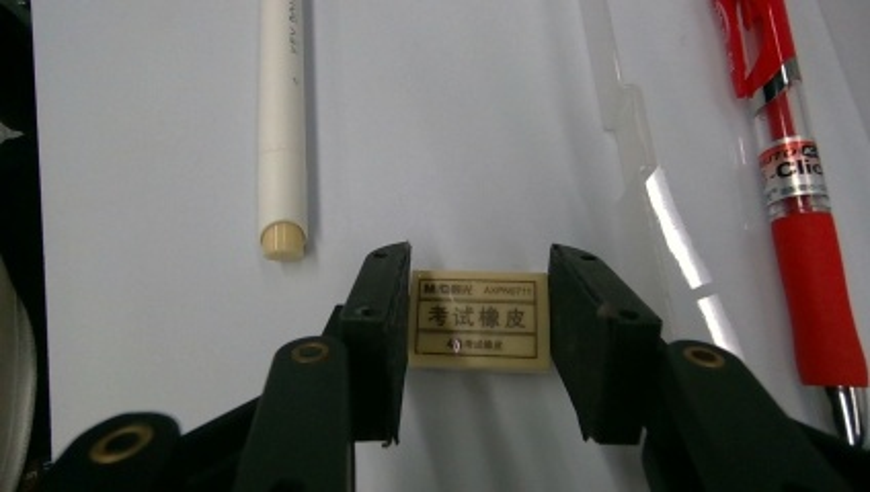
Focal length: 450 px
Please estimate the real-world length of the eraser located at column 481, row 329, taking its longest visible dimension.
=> approx. 2.6 cm
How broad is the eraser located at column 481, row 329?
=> approx. 1.8 cm
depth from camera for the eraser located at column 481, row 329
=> approx. 8.5 cm
